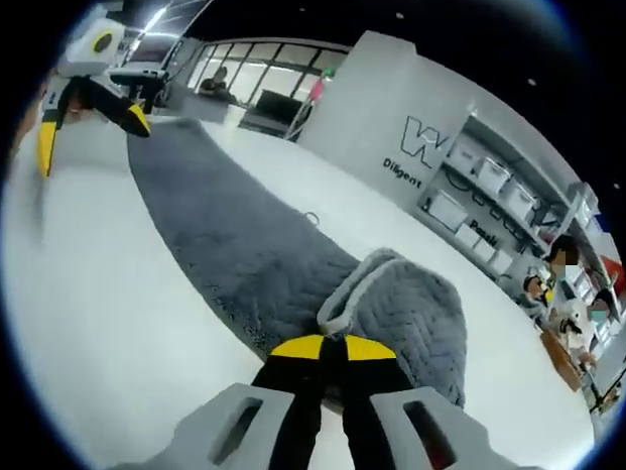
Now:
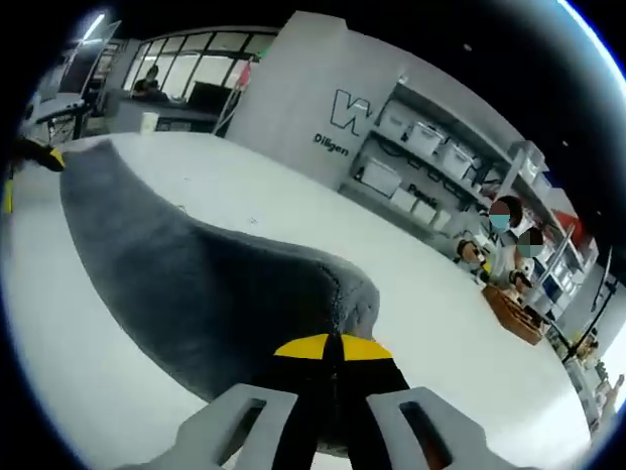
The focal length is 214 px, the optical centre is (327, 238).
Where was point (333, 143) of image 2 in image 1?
[401, 170]
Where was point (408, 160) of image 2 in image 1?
[473, 195]
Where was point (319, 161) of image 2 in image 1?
[388, 186]
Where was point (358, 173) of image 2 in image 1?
[425, 204]
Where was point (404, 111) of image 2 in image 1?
[473, 144]
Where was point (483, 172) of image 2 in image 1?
[541, 213]
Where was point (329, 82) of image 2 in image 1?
[401, 107]
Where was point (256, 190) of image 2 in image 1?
[366, 211]
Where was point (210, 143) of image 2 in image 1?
[298, 152]
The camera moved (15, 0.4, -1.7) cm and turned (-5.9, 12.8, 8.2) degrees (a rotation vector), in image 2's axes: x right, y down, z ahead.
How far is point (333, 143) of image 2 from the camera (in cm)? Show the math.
In image 1: (401, 170)
Lens distortion: too large to triangulate
Depth ≈ 238.3 cm
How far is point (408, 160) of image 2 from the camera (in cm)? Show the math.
In image 1: (473, 195)
Lens distortion: too large to triangulate
Depth ≈ 228.1 cm
